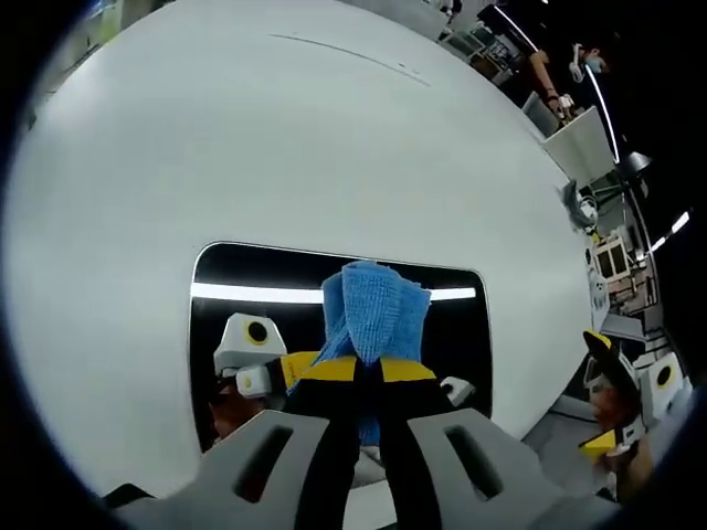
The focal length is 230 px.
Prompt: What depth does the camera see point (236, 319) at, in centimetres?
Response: Approximately 11.1 centimetres.

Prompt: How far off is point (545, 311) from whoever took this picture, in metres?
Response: About 0.271 metres from the camera.

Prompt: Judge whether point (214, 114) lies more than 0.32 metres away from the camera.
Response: nope

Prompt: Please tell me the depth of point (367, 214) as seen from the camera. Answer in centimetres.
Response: About 17.9 centimetres from the camera.

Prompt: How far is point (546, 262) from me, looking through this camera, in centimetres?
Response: 31.9 centimetres or so.

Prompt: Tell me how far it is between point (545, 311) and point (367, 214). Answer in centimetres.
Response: approx 31.1 centimetres

